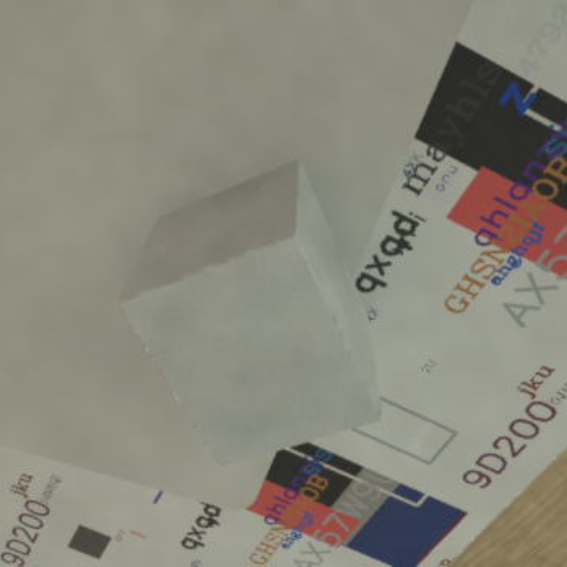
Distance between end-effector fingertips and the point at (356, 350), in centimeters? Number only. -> 11.5
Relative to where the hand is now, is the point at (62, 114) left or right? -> left
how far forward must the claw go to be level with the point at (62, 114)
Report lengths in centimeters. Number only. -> 16.9
